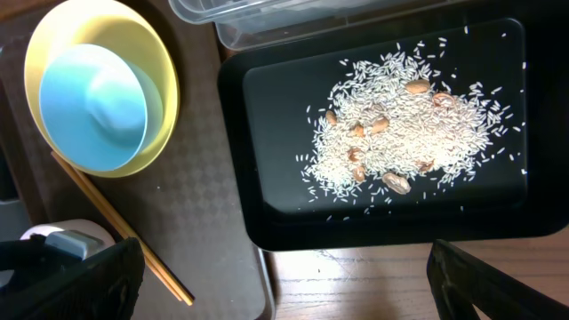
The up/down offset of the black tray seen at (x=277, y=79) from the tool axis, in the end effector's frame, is 2.4 cm up.
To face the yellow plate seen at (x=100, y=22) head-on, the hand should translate 19.3 cm to the left and 7.7 cm up.
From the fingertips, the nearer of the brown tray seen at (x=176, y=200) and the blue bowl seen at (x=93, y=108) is the brown tray.
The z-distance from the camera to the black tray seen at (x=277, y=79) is 28.2 cm.
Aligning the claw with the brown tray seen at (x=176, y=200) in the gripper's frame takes 12.2 cm to the left and 11.0 cm down.
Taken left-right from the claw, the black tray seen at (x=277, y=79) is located 0.5 cm to the left.
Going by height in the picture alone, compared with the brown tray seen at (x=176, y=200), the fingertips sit lower.
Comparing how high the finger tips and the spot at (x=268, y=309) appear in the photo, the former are higher.
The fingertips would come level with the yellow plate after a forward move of 25.9 cm.
